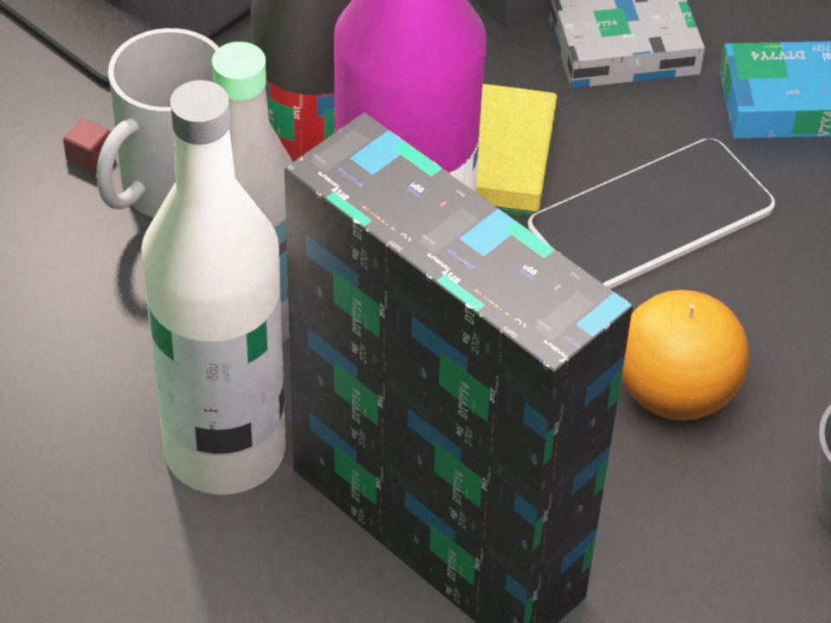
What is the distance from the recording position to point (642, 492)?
1.328 m

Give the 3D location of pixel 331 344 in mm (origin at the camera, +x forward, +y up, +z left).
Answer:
(1196, -19, 46)

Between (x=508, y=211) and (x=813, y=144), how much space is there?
230 mm

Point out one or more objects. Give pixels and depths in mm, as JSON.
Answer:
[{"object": "box", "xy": [625, 40], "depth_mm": 1545}, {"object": "sponge", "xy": [514, 147], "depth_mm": 1476}]

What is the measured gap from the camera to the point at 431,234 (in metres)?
1.094

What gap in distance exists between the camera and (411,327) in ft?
3.671

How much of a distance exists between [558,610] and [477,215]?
0.898ft

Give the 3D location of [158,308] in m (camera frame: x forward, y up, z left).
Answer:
(1.200, 0.002, 0.143)

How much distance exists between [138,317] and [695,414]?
0.367 metres

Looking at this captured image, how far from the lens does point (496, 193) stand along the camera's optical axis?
4.778ft

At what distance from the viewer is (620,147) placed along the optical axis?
4.972ft

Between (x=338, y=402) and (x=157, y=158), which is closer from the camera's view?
(x=338, y=402)

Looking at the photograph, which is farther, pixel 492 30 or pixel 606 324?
pixel 492 30

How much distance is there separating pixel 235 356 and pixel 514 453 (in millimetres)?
190

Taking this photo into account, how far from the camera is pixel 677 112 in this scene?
5.050ft

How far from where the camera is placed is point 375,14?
1.209 m

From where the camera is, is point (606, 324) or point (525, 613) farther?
point (525, 613)

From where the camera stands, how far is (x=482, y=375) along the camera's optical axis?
109.4 centimetres
